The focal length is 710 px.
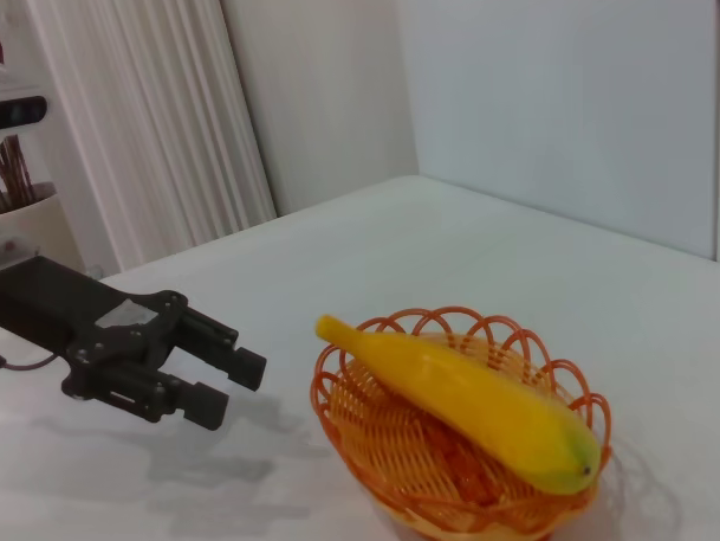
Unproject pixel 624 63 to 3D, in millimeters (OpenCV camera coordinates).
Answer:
(190, -149, 517)

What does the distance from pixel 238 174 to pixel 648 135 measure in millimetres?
879

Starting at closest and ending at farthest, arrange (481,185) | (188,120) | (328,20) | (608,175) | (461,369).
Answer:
1. (461,369)
2. (608,175)
3. (481,185)
4. (328,20)
5. (188,120)

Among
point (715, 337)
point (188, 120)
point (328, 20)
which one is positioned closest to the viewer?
point (715, 337)

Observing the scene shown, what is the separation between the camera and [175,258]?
74.0 cm

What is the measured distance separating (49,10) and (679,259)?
36.01 inches

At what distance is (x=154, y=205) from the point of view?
1.217 metres

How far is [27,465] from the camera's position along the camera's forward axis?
43.9 cm

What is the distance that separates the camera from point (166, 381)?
0.333 meters

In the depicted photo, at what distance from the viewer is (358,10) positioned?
0.843 metres

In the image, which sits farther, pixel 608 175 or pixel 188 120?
pixel 188 120

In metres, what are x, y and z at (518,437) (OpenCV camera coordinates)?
(0.065, 0.068, 0.291)

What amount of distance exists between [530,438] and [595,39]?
0.358 m

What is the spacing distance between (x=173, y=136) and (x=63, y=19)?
0.776 ft

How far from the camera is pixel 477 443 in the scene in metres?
0.320

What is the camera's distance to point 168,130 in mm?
1189

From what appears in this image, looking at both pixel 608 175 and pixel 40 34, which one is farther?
pixel 40 34

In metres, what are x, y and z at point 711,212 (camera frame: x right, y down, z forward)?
(0.242, -0.040, 0.494)

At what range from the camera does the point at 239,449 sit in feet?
1.342

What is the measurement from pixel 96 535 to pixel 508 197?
1.569 feet

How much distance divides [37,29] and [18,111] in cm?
74.9

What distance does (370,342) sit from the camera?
0.385 metres

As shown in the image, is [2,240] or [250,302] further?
[250,302]
